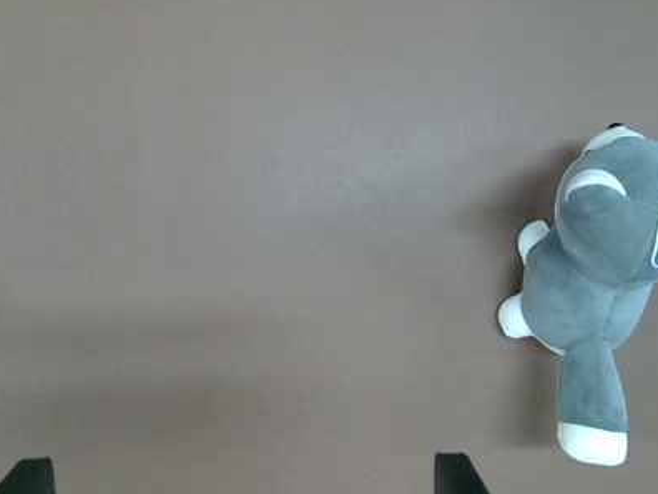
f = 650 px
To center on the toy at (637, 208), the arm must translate right.
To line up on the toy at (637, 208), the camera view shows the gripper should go up.
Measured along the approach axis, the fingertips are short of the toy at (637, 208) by 0.307m.
